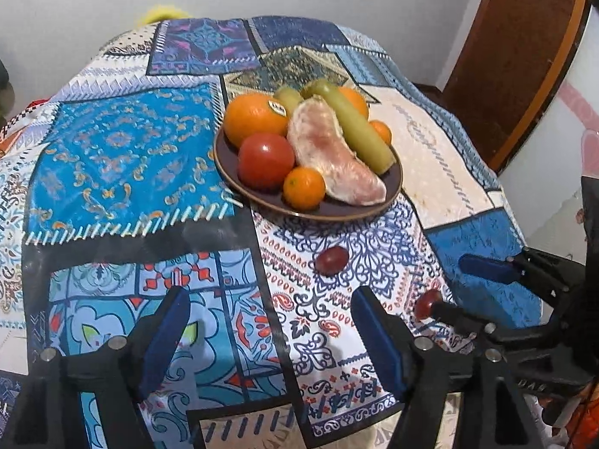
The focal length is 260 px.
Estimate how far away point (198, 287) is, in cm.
18.0
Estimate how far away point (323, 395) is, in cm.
14.1
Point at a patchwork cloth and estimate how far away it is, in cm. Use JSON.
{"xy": [104, 204], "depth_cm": 20.7}
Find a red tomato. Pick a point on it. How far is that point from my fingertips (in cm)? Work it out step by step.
Where the fingertips would meet: pixel (271, 289), depth ≈ 13.1 cm
Red tomato: pixel (267, 156), depth ≈ 20.0 cm
Forward = object depth − fingertip depth = 20.0 − 13.1 = 6.9 cm
Right of the fingertips ≈ -0.4 cm
Down from the fingertips ≈ -8.5 cm
Total distance = √(forward² + right² + down²) = √(6.9² + (-0.4)² + (-8.5)²) = 11.0 cm
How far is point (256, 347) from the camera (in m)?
0.161
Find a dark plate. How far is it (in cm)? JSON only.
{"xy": [331, 210], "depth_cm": 21.6}
